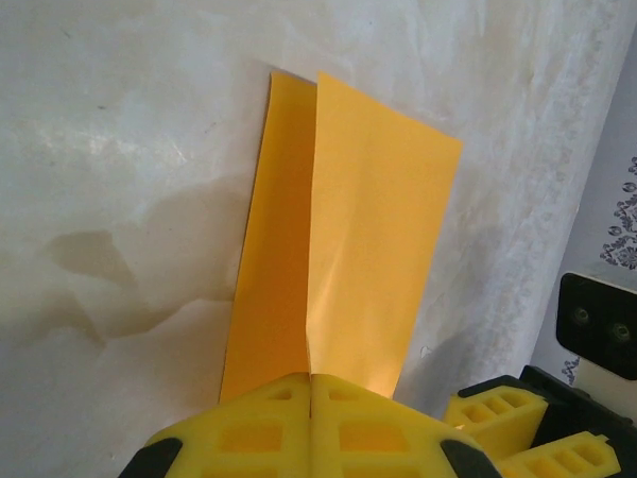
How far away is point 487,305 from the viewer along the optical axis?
0.286 metres

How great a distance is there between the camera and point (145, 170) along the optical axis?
0.068m

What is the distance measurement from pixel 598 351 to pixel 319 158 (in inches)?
6.95

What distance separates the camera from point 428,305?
193mm

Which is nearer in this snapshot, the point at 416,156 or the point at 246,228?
the point at 246,228

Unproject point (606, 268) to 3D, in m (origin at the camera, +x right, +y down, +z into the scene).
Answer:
(0.138, 0.014, 0.202)

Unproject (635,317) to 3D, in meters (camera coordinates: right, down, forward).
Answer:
(0.134, 0.033, 0.178)

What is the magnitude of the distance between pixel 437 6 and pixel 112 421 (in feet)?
0.457

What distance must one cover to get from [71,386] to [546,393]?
0.215m

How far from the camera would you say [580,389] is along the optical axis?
210mm

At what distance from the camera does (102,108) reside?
61mm

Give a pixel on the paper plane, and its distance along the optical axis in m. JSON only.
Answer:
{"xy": [346, 228], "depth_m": 0.115}

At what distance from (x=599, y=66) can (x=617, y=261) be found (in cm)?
30.1

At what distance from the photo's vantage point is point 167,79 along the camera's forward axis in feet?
0.220

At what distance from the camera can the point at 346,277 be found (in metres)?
0.121

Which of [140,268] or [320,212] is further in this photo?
[320,212]

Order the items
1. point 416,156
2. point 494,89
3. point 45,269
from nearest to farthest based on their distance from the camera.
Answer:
point 45,269
point 416,156
point 494,89

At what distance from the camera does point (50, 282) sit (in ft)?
0.200
